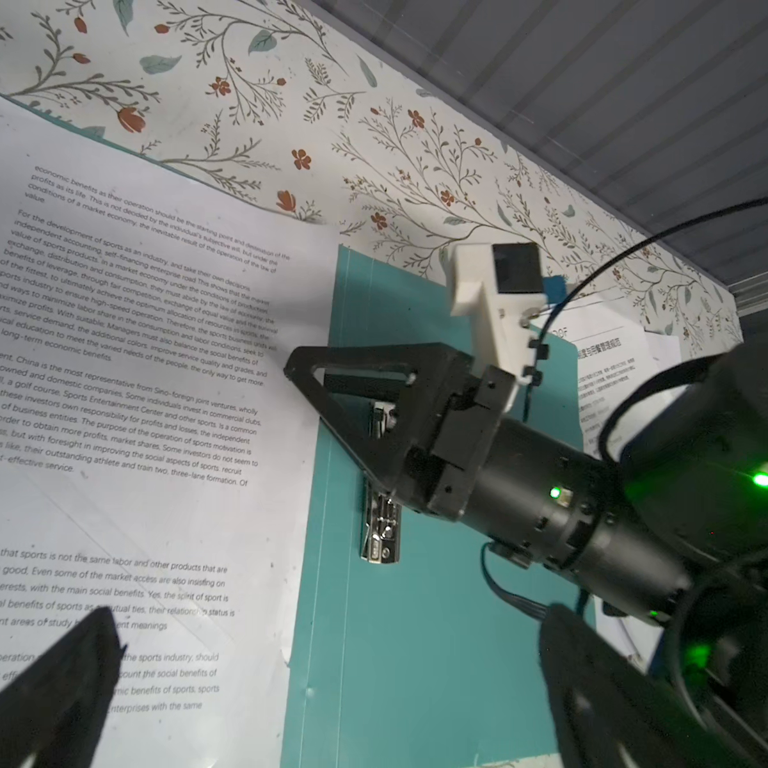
In the pointing direction, the distance still to close between the jaws and the teal folder located at column 414, row 667 is 103 mm.
Before approaching the teal folder located at column 414, row 667, the arm must first move 56 mm right and 178 mm down.
In the left-right direction, the metal clip is displaced from the claw by 36 mm right.
The forward distance from the fingertips along the approach axis to the metal clip is 143 mm.
